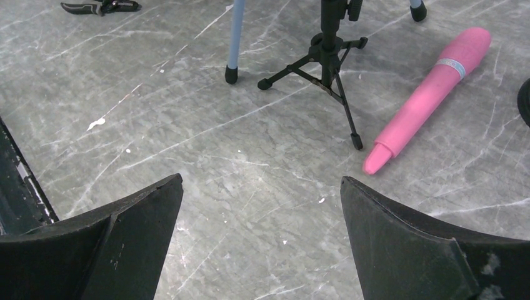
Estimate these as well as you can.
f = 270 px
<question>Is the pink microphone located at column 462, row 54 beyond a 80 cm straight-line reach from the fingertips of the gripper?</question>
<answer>no</answer>
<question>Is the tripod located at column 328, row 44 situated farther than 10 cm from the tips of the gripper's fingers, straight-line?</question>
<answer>yes</answer>
